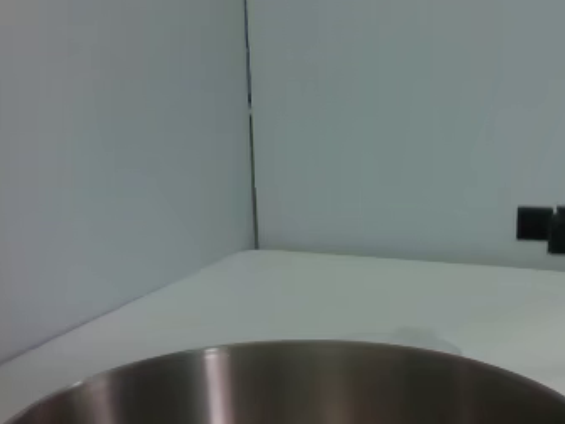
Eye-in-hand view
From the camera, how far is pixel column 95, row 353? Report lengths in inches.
28.9 inches.
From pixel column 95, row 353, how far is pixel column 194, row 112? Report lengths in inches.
11.6 inches.
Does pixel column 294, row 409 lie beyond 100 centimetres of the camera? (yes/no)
No.
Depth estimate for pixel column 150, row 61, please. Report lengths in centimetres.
88.1 centimetres.
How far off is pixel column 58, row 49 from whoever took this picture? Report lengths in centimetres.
76.8 centimetres.
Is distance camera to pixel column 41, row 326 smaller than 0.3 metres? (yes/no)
No.
